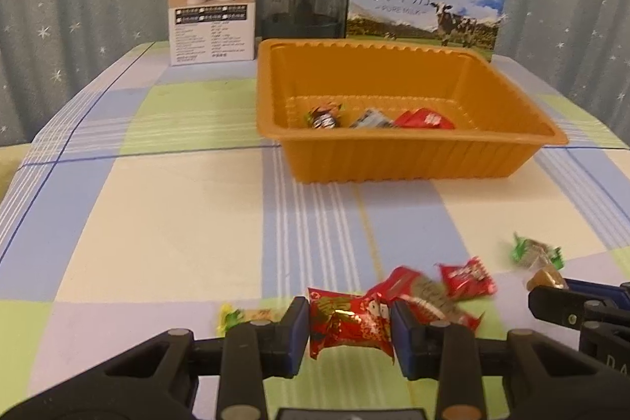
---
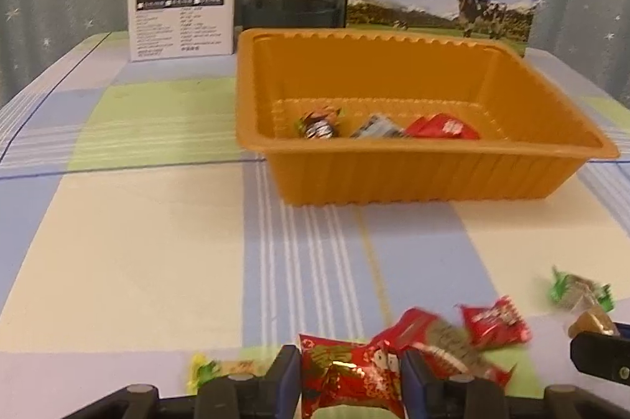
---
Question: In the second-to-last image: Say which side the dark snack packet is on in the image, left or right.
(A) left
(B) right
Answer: (B)

